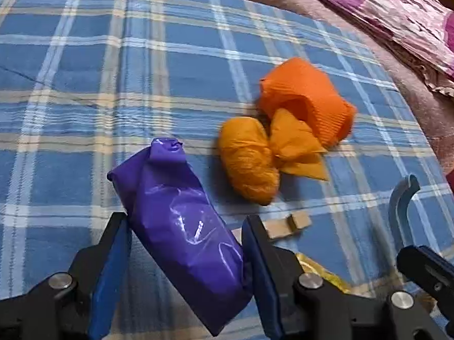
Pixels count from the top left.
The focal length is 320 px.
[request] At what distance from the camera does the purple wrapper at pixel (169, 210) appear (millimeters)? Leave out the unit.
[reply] 108
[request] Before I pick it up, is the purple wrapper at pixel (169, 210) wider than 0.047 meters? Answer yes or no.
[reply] no
